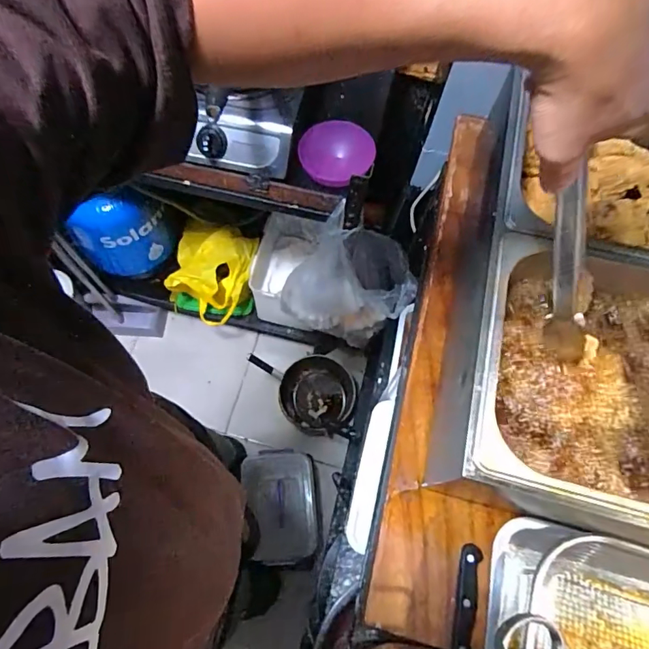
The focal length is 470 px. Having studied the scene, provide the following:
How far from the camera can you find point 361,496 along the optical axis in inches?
31.83

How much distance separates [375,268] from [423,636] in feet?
2.243

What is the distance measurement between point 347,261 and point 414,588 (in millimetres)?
664

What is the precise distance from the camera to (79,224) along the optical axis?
1.182 meters

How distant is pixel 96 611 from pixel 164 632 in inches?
3.84

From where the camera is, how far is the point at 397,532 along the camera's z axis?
1.825ft

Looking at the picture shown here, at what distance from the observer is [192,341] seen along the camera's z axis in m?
1.652

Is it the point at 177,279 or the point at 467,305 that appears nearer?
the point at 467,305

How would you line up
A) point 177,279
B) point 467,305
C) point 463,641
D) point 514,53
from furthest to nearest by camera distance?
point 177,279 > point 467,305 > point 463,641 > point 514,53

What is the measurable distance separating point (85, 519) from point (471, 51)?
1.124 feet

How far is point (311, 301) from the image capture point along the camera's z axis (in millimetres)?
1092

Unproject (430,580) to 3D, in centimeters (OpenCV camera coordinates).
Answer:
(11.7, 28.7, 53.4)

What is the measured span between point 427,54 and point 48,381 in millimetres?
289

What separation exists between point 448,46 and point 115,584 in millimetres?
380

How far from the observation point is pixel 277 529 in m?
1.284

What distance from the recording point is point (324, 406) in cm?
151.8

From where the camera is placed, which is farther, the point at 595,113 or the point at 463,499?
the point at 463,499

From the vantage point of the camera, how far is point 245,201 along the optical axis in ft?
2.965

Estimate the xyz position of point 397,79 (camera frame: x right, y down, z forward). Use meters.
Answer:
(0.164, -0.566, 1.114)

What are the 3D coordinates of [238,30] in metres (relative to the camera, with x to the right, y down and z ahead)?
(-0.048, -0.163, 0.259)

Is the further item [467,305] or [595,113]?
[467,305]

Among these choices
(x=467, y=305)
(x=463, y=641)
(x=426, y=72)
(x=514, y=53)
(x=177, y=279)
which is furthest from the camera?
(x=177, y=279)

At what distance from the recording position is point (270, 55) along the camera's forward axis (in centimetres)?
27.2
